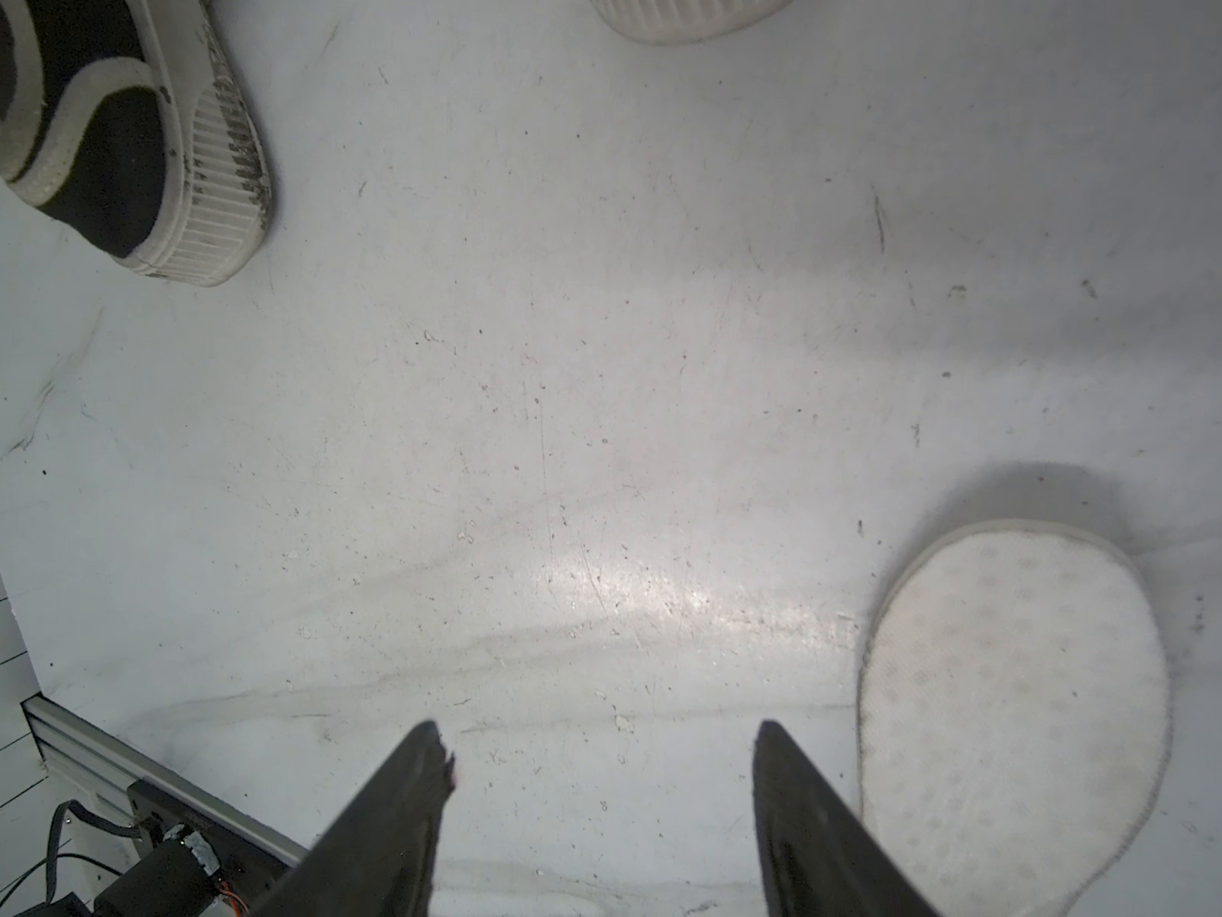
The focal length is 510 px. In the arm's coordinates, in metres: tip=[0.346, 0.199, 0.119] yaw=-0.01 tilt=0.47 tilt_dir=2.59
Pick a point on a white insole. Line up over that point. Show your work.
White insole: at (1012, 701)
Where the gripper would land: (712, 545)
Error right in the image ≈ 0.094 m
Error up in the image ≈ -0.032 m
Image right, in the arm's axes = (cos(yaw), sin(yaw)) = (cos(-0.01), sin(-0.01)) = (1.000, -0.010)
Image up, in the arm's axes = (-sin(yaw), cos(yaw)) = (0.010, 1.000)
Move = error right × image right + error up × image up = 0.094 × (1.000, -0.010) + (-0.032) × (0.010, 1.000) = (0.094, -0.033) m
Goal = tip + move = (0.346, 0.199) + (0.094, -0.033) = (0.440, 0.166) m
Distance to move = √(0.094² + (-0.033)²) = 0.100 m
Lined up before moving (within 0.02 m)? 0.100 ≥ 0.02, so no
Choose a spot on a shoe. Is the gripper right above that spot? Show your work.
Shoe: at (121, 131)
Where the gripper would land: (712, 545)
Error right in the image ≈ -0.206 m
Error up in the image ≈ 0.134 m
Image right, in the arm's axes = (cos(yaw), sin(yaw)) = (cos(-0.01), sin(-0.01)) = (1.000, -0.010)
Image up, in the arm's axes = (-sin(yaw), cos(yaw)) = (0.010, 1.000)
Move = error right × image right + error up × image up = -0.206 × (1.000, -0.010) + 0.134 × (0.010, 1.000) = (-0.205, 0.136) m
Goal = tip + move = (0.346, 0.199) + (-0.205, 0.136) = (0.141, 0.335) m
Distance to move = √((-0.205)² + 0.136²) = 0.246 m
Lined up (within 0.02 m)? 0.246 ≥ 0.02, so no
